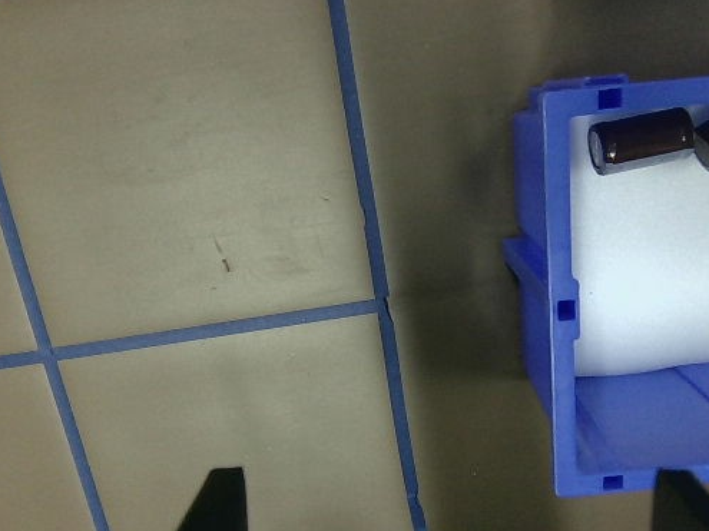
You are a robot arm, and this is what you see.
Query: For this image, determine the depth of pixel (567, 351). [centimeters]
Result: 31.8 cm
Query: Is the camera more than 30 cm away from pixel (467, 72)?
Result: yes
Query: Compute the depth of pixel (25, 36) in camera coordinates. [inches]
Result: 16.6 in
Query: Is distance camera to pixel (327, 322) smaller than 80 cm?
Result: yes
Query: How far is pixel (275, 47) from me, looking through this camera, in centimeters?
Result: 41.7 cm
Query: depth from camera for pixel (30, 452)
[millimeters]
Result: 499 mm
